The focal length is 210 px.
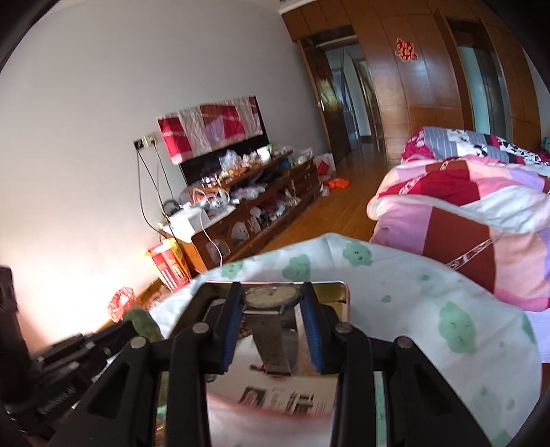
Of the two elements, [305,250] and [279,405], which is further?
[305,250]

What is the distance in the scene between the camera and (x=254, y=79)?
70.18 inches

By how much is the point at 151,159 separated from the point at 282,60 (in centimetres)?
214.1

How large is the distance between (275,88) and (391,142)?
5.529 ft

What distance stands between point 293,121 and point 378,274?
248.0cm

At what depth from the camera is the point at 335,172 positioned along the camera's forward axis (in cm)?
265.8

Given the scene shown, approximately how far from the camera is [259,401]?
0.162 m

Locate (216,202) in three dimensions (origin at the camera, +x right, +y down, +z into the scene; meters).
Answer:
(-0.325, -0.205, 1.289)

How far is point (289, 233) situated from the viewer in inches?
63.39

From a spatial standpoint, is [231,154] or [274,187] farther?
[274,187]

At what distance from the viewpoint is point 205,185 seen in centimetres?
136.6

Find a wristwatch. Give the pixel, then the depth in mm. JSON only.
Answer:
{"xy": [272, 297], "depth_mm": 111}

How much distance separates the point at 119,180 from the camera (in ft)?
3.663

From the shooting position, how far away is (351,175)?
2416 mm

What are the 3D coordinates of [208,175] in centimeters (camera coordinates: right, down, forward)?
(-44.4, -44.0, 148.5)

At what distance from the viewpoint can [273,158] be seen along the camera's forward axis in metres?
1.514

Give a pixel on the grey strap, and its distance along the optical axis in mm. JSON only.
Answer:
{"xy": [278, 344], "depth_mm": 111}

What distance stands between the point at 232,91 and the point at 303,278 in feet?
6.437
